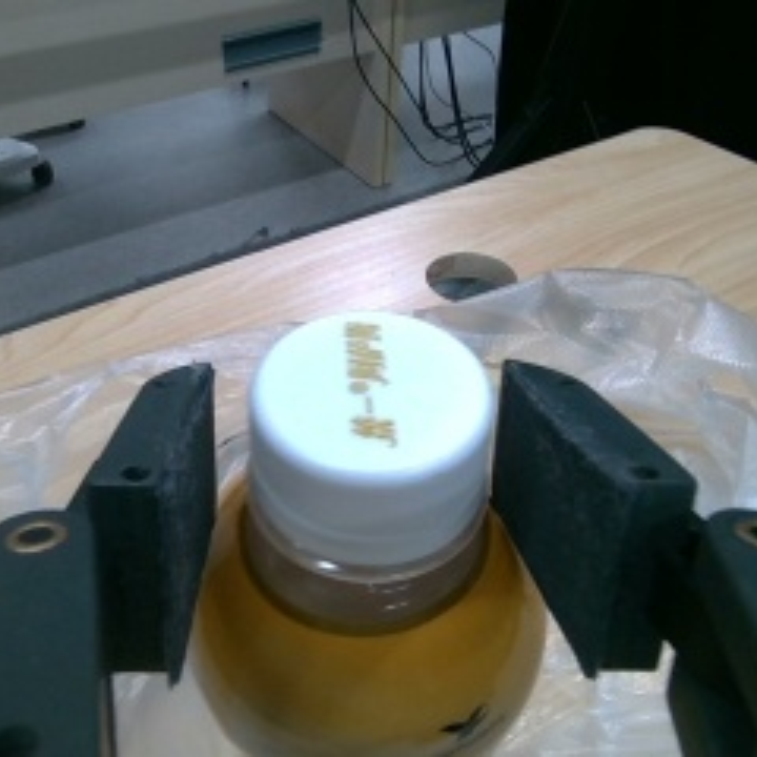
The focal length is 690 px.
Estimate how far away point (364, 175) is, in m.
1.669
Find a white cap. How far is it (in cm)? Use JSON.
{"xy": [370, 386], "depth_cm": 7.1}
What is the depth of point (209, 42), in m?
1.266
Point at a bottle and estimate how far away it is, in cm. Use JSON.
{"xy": [370, 635], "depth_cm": 7.7}
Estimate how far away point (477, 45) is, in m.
1.698
